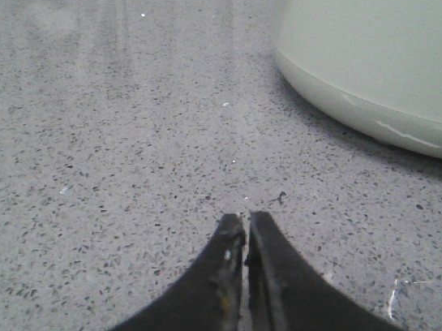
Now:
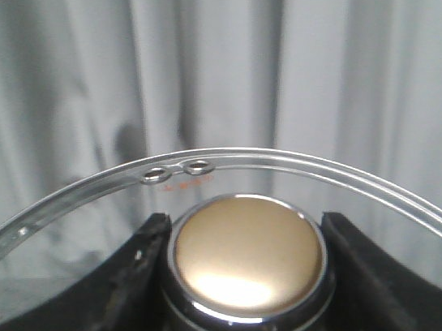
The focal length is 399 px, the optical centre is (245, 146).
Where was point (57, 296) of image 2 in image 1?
on the gripper
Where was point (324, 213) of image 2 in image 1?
moved
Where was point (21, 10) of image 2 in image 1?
out of view
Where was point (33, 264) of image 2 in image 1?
out of view
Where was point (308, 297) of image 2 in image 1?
moved
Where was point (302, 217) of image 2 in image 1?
moved
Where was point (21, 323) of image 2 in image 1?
on the gripper
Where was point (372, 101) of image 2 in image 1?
out of view
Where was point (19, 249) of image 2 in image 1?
out of view
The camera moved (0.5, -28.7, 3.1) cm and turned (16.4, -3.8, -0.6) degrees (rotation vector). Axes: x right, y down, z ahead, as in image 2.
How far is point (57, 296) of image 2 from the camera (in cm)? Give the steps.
Same point in image 1: it moves with the camera, so can't triangulate
Depth by eye ≈ 7.0 cm
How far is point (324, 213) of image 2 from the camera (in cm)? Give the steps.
Same point in image 1: it moved, so can't triangulate
Depth by eye ≈ 11.5 cm
